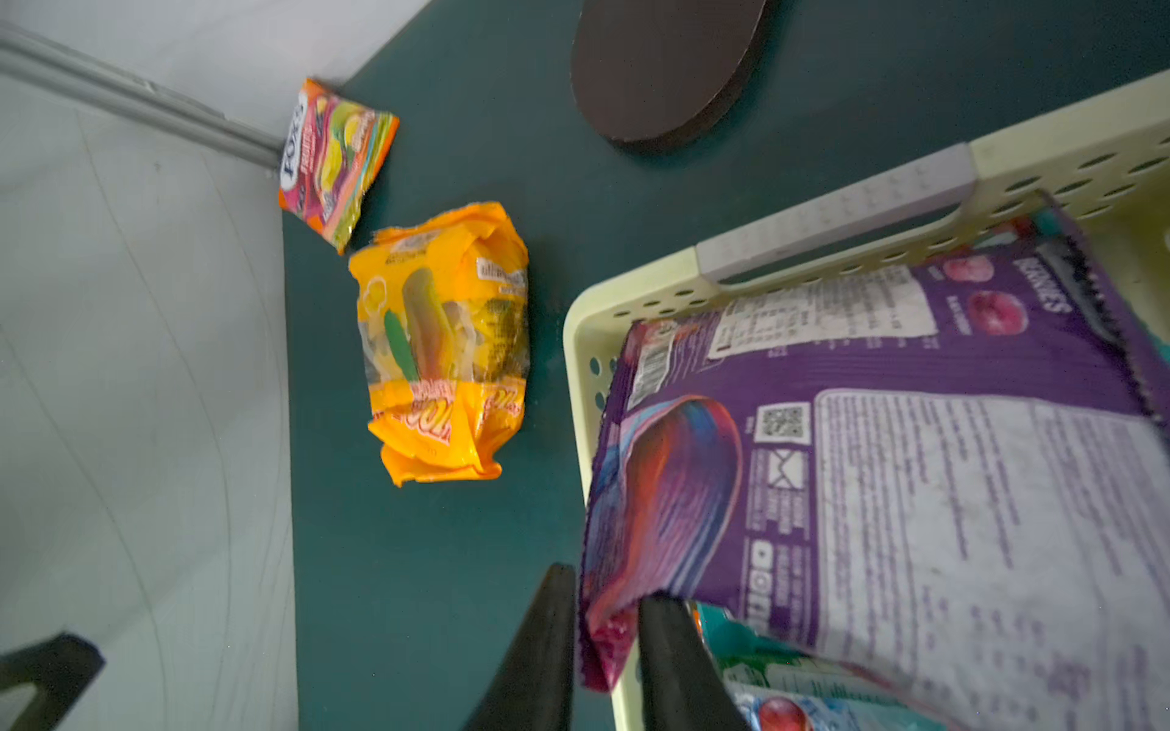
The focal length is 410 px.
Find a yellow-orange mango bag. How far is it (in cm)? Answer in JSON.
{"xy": [440, 278], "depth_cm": 26.5}
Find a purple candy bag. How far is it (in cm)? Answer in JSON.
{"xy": [883, 465], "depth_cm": 9.6}
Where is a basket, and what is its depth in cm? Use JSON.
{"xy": [997, 181], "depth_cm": 11.4}
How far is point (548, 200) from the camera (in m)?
0.300
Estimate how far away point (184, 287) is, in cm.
45.2
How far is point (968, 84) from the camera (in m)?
0.180
